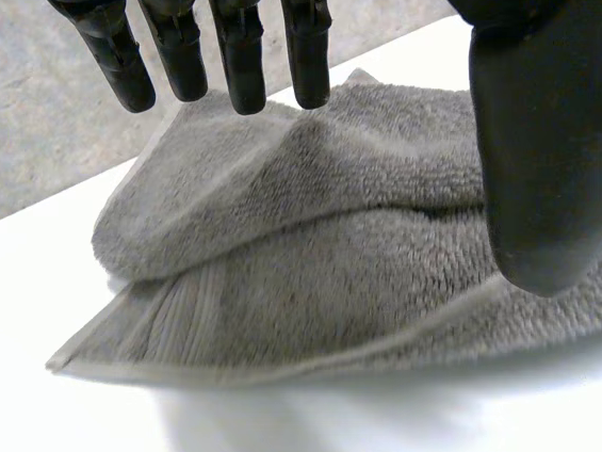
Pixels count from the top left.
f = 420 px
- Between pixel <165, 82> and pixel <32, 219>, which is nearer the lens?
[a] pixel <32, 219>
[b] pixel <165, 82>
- [a] pixel <32, 219>
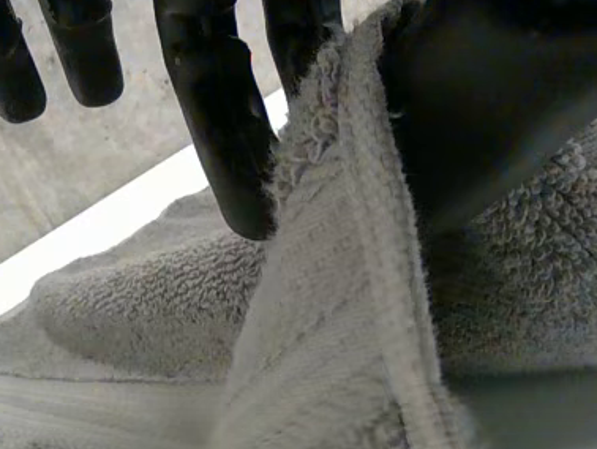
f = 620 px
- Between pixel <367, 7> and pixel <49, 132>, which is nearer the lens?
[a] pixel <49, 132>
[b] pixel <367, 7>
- [a] pixel <49, 132>
